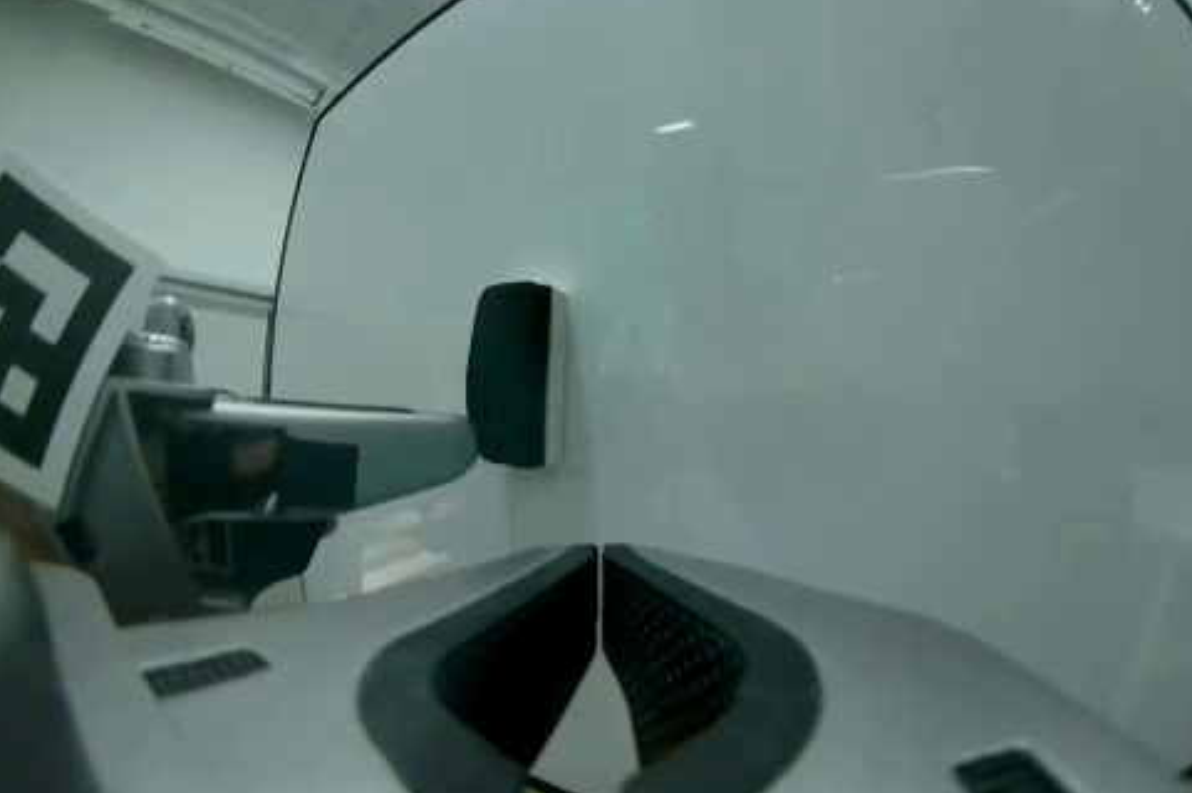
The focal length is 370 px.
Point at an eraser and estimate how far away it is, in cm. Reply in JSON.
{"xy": [514, 377], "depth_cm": 20.8}
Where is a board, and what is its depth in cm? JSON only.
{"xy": [858, 229], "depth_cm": 16.0}
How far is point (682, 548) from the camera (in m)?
0.185
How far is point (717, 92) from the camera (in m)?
0.200
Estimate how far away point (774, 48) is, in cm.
18.4
